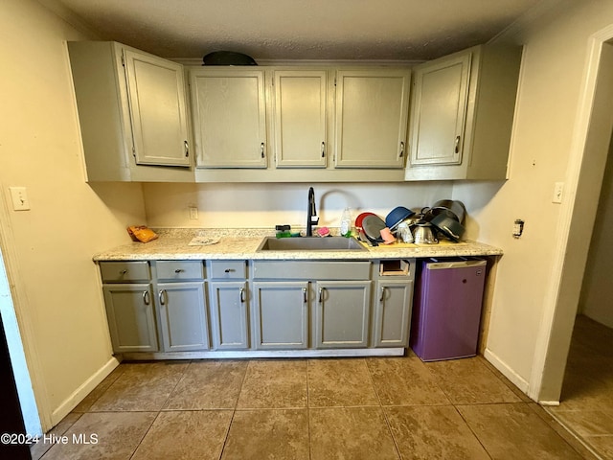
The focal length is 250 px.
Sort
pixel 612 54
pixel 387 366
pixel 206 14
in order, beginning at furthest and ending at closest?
1. pixel 387 366
2. pixel 206 14
3. pixel 612 54

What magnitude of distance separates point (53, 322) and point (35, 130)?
41.7 inches

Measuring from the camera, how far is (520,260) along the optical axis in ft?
5.39

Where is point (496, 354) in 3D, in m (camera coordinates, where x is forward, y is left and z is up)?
(1.84, -1.40, -0.91)

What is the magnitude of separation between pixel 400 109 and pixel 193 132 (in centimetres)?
157

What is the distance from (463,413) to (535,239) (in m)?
1.14

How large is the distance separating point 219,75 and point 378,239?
1.70 m

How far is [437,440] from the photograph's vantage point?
133 centimetres

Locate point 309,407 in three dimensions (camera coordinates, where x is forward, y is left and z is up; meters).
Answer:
(1.52, -0.02, -1.08)

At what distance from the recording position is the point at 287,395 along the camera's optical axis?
1605 millimetres

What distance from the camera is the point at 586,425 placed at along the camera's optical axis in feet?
4.56

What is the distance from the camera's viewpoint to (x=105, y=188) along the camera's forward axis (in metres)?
1.81

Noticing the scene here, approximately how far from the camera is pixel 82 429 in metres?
1.39

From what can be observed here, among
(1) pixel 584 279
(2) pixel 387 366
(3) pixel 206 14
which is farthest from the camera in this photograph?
(1) pixel 584 279

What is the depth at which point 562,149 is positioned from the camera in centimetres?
137

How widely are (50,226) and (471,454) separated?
2.56 m

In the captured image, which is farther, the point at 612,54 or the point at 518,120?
the point at 518,120

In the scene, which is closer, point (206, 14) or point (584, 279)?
point (206, 14)

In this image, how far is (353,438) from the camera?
1340 millimetres

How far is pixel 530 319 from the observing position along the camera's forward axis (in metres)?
1.57

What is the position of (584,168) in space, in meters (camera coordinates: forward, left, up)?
(1.29, -1.43, 0.32)

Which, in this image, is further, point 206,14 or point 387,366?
point 387,366

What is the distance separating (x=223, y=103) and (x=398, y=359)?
2.35 m
